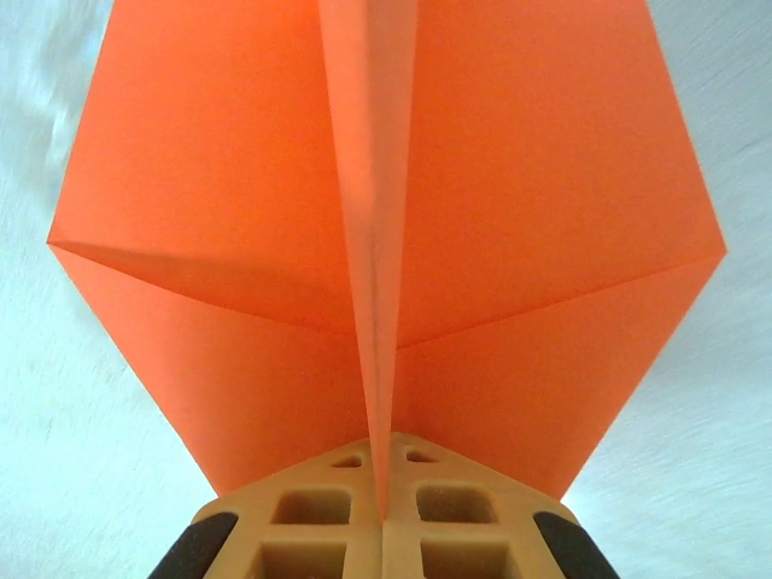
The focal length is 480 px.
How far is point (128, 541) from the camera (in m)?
0.144
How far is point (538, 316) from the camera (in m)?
0.096
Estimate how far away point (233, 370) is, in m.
0.096
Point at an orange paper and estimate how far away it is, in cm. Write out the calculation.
Pixel: (315, 284)
Opposite edges: (59, 258), (719, 258)
Size in pixels = 719 − 59 = 660 px
True size ≈ 13.4 cm
Distance from the camera = focal length × true size ÷ size in pixels = 480 × 13.4 ÷ 660 = 9.7 cm
